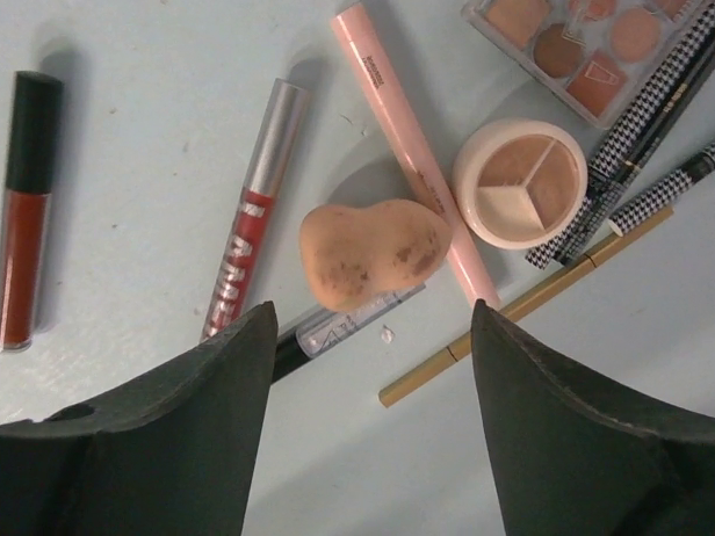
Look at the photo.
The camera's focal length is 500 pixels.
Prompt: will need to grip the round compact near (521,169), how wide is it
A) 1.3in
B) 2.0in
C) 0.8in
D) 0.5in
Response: B

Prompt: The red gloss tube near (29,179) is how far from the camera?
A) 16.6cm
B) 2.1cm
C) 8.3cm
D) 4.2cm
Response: A

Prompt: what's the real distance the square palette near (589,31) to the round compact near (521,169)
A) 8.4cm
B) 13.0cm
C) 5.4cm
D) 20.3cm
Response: C

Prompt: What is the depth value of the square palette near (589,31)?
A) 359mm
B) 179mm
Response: B

